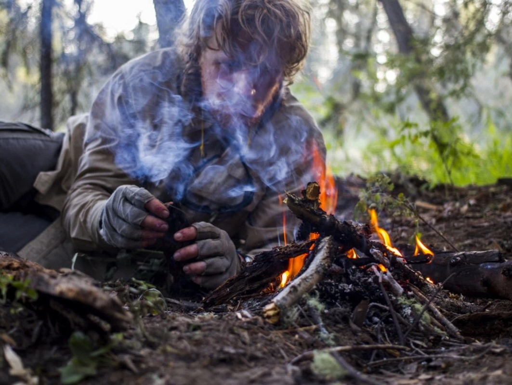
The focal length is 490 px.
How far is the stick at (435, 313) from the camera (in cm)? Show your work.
Endpoints: (410, 285), (461, 339)
Actual span ~ 31.0 cm
Apparent span = sqrt((461 - 410)**2 + (339 - 285)**2) = 74 px
Depth = focal length * actual span / apparent span = 490 * 31.0 / 74 = 205.3 cm
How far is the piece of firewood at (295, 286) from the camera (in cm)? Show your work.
Endpoints: (334, 242), (267, 321)
Actual span ~ 41.1 cm
Apparent span = sqrt((334 - 267)**2 + (321 - 242)**2) = 104 px
Depth = focal length * actual span / apparent span = 490 * 41.1 / 104 = 193.6 cm
